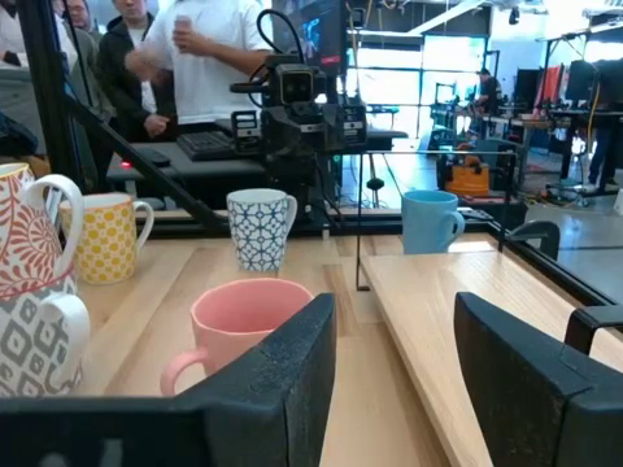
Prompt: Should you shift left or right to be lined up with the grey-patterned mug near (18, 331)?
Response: left

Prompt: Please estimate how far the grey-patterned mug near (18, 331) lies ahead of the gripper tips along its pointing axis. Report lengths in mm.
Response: 162 mm

